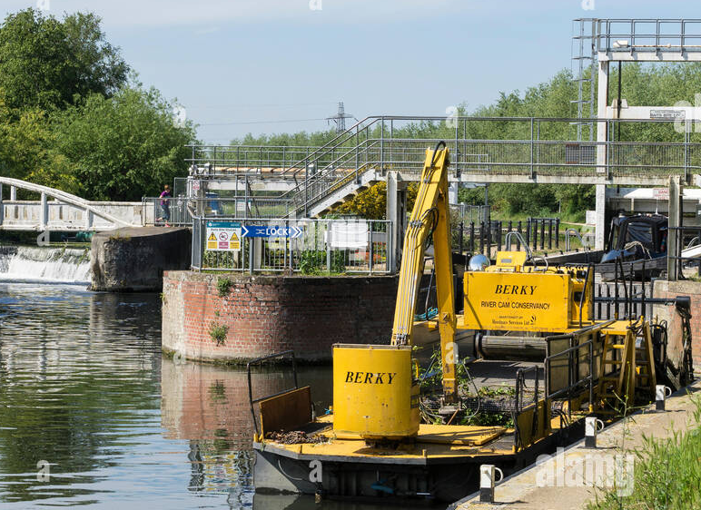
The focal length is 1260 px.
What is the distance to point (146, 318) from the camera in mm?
43948

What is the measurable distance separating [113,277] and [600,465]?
4032cm

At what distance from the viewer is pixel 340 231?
32646 millimetres

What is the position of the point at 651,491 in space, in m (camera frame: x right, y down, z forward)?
(2.81, 2.21, 11.82)

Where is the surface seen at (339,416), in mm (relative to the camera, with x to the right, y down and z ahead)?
(-154, 2176, 16995)

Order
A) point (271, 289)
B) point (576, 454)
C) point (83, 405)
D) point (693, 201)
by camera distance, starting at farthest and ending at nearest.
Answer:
point (693, 201) → point (271, 289) → point (83, 405) → point (576, 454)

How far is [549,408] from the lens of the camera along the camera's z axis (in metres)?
19.4

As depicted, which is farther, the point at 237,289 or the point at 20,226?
the point at 20,226

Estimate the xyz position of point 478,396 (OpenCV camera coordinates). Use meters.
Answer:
(2.10, 2.31, 20.65)

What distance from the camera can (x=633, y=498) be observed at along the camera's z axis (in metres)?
12.0

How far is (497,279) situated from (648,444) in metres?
7.53

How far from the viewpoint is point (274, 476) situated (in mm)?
18170

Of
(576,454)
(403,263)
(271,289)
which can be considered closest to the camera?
(576,454)

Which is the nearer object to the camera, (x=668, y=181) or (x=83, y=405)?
(x=83, y=405)

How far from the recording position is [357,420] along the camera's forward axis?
1683 cm

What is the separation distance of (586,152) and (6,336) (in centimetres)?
1868

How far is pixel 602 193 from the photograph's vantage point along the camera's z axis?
46.7 metres

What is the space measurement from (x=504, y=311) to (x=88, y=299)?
3144 centimetres

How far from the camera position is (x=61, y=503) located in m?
17.6

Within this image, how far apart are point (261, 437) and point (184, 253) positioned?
37.3 metres

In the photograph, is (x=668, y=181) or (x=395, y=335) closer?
(x=395, y=335)

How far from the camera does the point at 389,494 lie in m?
17.4

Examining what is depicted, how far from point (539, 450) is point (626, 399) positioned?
3.60m
